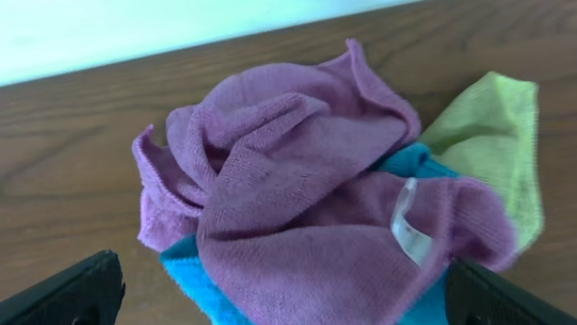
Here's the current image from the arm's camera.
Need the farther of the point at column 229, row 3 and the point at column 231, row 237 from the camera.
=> the point at column 229, row 3
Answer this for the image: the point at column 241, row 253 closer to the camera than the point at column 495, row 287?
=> no
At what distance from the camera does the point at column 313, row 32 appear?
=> about 31.1 centimetres
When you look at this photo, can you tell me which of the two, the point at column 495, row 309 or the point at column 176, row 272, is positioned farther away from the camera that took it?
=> the point at column 176, row 272
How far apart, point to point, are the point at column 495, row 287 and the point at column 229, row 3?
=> about 29.4 centimetres
